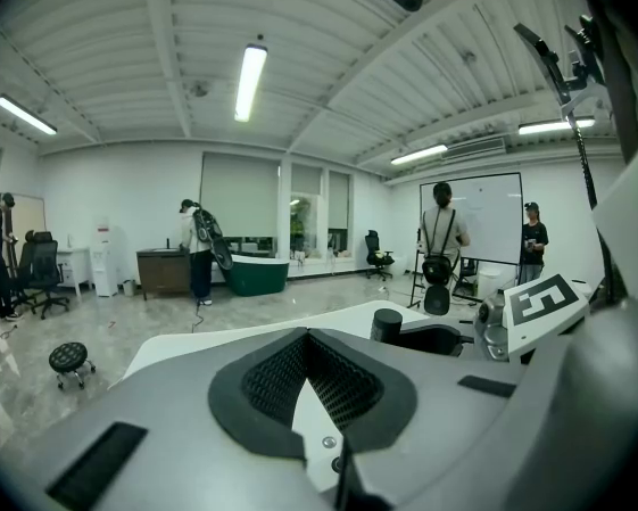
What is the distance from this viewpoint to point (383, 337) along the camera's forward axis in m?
0.166

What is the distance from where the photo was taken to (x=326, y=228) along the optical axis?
12.809ft

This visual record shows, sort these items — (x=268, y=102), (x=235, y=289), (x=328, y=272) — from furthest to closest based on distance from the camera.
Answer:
(x=328, y=272) → (x=235, y=289) → (x=268, y=102)

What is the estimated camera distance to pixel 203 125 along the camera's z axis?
208.7 cm

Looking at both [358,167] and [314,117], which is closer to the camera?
[314,117]

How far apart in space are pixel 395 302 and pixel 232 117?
13.320ft

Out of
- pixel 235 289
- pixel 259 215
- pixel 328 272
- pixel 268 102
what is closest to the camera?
pixel 268 102

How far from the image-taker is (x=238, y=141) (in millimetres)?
2528

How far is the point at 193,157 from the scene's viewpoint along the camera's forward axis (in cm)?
237.2

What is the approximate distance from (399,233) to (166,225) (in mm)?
5546

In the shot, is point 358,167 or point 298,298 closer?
point 298,298

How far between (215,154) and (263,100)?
148.6 cm

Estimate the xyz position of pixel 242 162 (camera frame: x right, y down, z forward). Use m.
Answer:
(-1.484, -1.838, 2.910)

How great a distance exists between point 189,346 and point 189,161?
325.6 cm

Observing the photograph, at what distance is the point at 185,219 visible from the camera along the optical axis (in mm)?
1888

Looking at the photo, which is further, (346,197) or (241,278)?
(346,197)

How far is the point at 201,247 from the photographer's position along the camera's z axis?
1.923 metres

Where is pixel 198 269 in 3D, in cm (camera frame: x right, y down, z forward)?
(-158.4, 20.0, 196.5)

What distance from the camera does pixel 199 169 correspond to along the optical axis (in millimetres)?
2469

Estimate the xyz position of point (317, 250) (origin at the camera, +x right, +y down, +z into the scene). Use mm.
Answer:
(-24, -105, 3989)

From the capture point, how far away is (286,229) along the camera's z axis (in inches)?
135.53

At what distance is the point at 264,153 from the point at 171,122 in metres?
1.828

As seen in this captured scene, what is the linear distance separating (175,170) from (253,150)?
1517 mm
